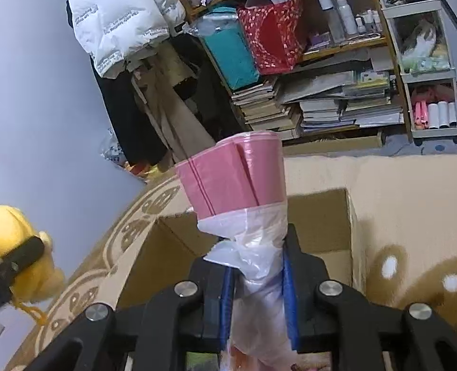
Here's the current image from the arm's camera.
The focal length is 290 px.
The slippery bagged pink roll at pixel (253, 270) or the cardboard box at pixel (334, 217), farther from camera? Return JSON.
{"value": "cardboard box"}
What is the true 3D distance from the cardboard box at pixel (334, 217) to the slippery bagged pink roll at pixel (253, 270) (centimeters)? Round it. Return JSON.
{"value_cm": 22}
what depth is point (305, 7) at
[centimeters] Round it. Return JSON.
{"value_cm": 89}
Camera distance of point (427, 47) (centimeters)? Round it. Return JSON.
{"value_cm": 71}
